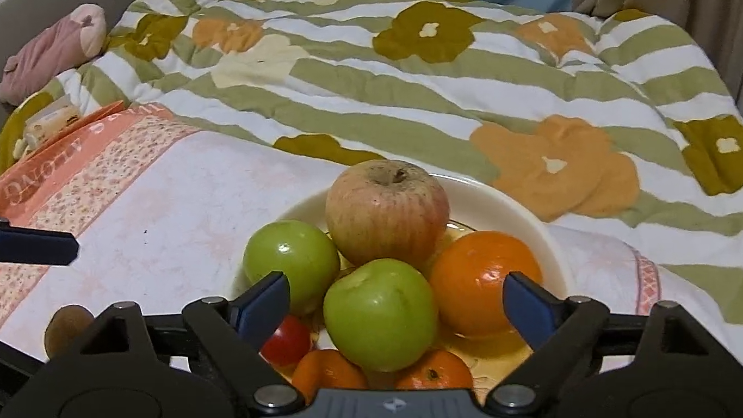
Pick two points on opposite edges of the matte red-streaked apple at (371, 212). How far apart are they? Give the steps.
Actual size: about 7.2 cm
Edge pixels: (324, 209), (449, 218)
Size in the image = sqrt((449 - 324)^2 + (218 - 209)^2) = 125 px
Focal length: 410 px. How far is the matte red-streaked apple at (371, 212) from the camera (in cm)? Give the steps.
Depth = focal length * actual size / size in the image = 410 * 7.2 / 125 = 23.6 cm
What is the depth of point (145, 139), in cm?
40.9
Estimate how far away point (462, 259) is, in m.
0.207
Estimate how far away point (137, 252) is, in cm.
28.4
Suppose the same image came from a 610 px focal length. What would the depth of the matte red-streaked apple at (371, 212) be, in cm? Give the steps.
Depth = focal length * actual size / size in the image = 610 * 7.2 / 125 = 35.1 cm
